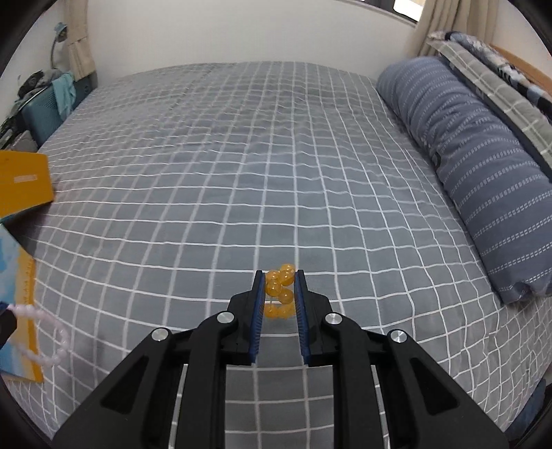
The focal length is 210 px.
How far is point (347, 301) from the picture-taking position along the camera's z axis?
0.224 m

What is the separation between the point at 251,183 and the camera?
344 millimetres

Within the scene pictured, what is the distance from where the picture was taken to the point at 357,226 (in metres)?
0.298

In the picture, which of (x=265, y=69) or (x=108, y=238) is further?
(x=265, y=69)

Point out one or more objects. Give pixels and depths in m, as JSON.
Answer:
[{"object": "bed", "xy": [241, 155], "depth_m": 0.397}]

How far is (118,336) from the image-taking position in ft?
0.552

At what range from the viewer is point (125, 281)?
8.37 inches

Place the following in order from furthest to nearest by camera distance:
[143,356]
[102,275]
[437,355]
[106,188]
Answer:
[106,188] → [102,275] → [437,355] → [143,356]

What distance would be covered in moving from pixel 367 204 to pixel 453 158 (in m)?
0.259

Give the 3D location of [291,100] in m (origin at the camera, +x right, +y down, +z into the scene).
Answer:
(0.047, -0.386, 0.586)

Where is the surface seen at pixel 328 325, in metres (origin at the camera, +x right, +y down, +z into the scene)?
(0.020, 0.038, 0.073)

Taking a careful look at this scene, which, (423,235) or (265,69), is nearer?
(423,235)

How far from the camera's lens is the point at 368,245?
27.7 centimetres

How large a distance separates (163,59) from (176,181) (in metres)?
0.886

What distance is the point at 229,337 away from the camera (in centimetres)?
6.9

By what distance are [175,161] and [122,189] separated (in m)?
0.118

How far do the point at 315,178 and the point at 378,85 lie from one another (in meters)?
0.645

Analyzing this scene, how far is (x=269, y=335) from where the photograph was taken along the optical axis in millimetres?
198
